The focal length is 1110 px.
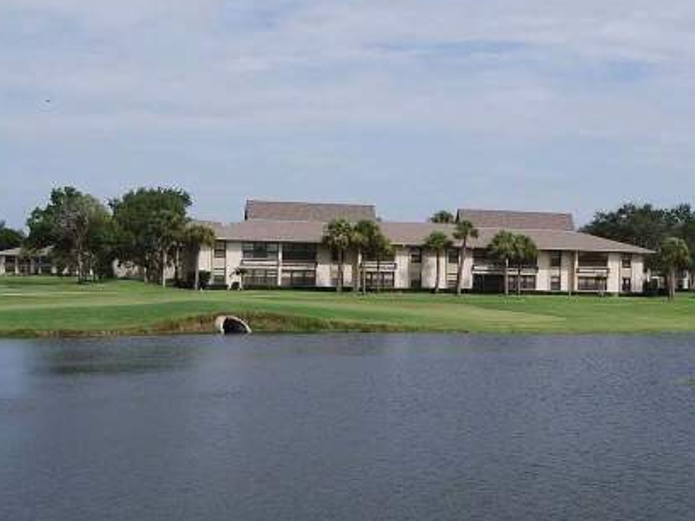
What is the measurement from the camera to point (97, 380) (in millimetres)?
49498

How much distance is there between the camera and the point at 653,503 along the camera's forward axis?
2592 centimetres

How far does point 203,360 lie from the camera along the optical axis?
196ft

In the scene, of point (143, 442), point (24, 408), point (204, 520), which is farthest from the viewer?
point (24, 408)

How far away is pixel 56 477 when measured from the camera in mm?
28652

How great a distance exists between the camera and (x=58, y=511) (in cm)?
2513

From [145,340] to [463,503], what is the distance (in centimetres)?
4925

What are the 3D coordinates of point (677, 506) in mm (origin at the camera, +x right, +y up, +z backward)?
(7740, -5786, -25651)

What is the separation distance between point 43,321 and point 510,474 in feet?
175

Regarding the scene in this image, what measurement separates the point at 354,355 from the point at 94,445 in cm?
3101

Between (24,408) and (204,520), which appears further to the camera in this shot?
(24,408)

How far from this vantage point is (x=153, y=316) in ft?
262

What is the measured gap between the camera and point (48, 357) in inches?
2365

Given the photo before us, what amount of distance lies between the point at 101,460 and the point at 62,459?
46.6 inches

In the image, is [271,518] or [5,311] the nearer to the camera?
[271,518]

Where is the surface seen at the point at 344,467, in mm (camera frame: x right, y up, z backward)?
(-86, -5579, -29735)

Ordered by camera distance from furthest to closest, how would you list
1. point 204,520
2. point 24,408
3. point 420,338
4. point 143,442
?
1. point 420,338
2. point 24,408
3. point 143,442
4. point 204,520

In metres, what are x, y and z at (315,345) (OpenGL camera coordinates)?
(-2.04, -5.41, -70.49)

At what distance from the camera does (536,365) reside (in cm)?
5904

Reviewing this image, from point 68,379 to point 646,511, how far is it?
3169 centimetres

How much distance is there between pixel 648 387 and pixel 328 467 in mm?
23862

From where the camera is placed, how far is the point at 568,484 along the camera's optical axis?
2792 centimetres

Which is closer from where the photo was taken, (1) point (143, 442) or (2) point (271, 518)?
(2) point (271, 518)
